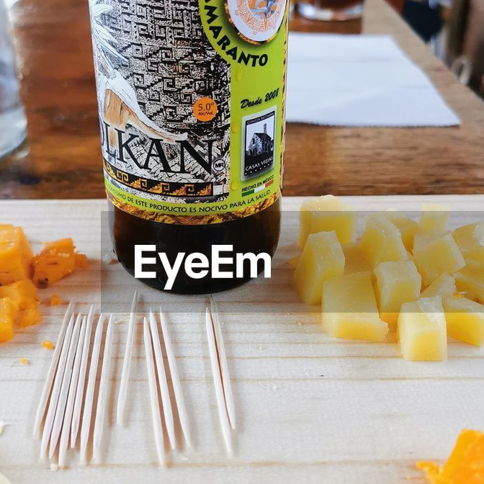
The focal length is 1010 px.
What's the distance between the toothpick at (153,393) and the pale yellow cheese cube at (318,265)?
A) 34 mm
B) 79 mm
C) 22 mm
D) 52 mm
B
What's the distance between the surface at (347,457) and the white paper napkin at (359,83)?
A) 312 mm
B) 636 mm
A
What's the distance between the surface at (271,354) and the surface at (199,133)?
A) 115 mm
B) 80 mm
B
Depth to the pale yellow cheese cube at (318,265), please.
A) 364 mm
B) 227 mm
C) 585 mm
A
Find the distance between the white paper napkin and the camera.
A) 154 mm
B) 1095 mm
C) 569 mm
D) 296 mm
C
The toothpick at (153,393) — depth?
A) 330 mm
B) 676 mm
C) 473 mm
A
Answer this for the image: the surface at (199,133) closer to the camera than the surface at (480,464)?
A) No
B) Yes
A
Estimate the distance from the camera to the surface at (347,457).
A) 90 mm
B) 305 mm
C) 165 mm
B
